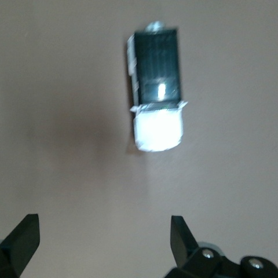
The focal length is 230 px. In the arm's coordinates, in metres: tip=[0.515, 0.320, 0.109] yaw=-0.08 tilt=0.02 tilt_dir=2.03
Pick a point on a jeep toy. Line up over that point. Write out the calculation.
Jeep toy: pixel (159, 95)
Going straight down, the gripper lands at: (112, 179)
Error right in the picture ≈ 0.048 m
Error up in the picture ≈ 0.096 m
Picture right, in the arm's axes = (cos(yaw), sin(yaw)) = (cos(-0.08), sin(-0.08)) = (0.997, -0.080)
Picture up, in the arm's axes = (-sin(yaw), cos(yaw)) = (0.080, 0.997)
Move = error right * picture right + error up * picture up = 0.048 * (0.997, -0.080) + 0.096 * (0.080, 0.997) = (0.056, 0.092) m
New position = tip + move = (0.515, 0.320) + (0.056, 0.092) = (0.571, 0.412) m
Length of the move = sqrt(0.056^2 + 0.092^2) = 0.108 m
Lined up already (within 0.02 m)? 0.108 >= 0.02, so no
